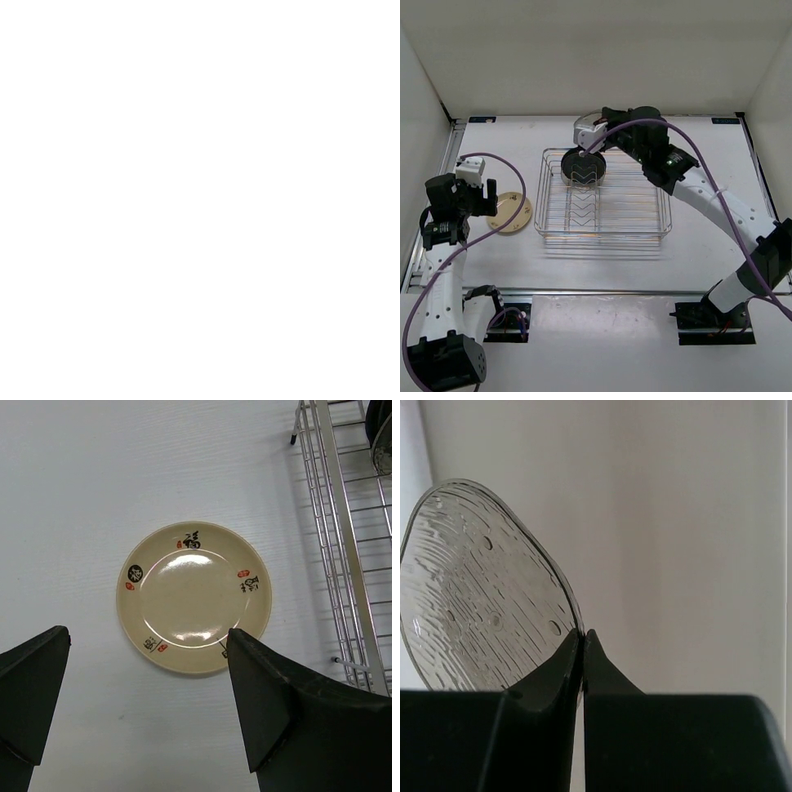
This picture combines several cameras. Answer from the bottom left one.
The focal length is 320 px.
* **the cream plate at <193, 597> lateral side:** Right
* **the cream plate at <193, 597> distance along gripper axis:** 13 centimetres
